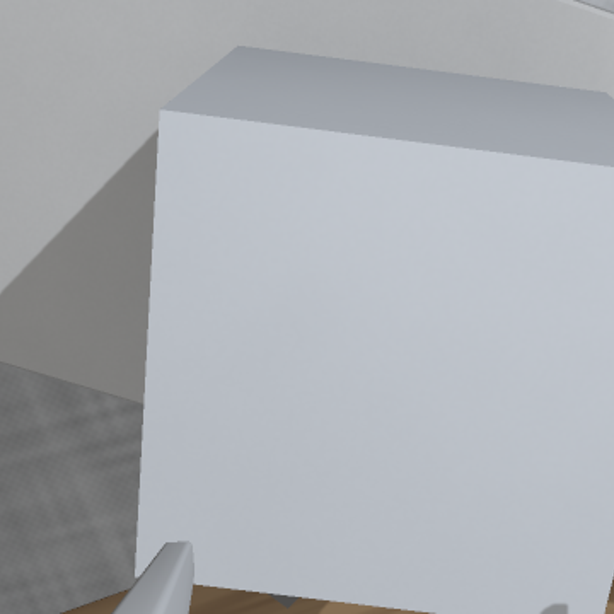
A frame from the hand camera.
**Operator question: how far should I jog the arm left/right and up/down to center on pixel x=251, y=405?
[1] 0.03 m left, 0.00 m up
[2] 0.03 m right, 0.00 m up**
1

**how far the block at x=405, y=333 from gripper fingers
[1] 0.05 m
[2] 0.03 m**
2

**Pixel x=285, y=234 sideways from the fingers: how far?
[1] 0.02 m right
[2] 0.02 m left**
2

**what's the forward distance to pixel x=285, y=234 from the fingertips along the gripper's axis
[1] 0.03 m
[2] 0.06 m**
1

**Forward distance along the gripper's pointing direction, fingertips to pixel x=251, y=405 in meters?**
0.03 m

